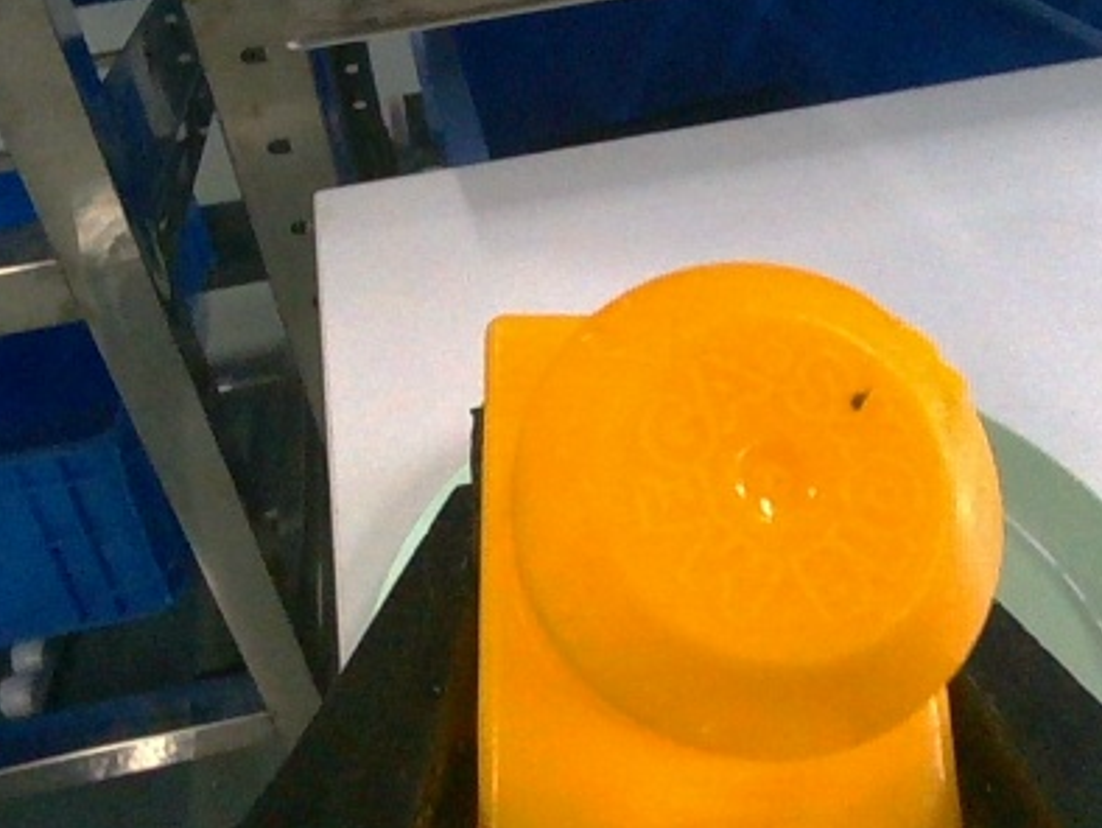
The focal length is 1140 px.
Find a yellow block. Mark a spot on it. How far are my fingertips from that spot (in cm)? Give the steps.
Where the fingertips would meet: at (659, 532), depth ≈ 10.0 cm
Yellow block: at (745, 507), depth ≈ 6.5 cm
Forward = object depth - fingertip depth = 6.5 - 10.0 = -3.5 cm
Right of the fingertips ≈ 0.2 cm
Down from the fingertips ≈ -0.9 cm
Distance = √(forward² + right² + down²) = √((-3.5)² + 0.2² + (-0.9)²) = 3.6 cm
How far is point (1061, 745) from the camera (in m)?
0.07
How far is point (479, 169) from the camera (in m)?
0.43
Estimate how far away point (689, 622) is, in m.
0.06
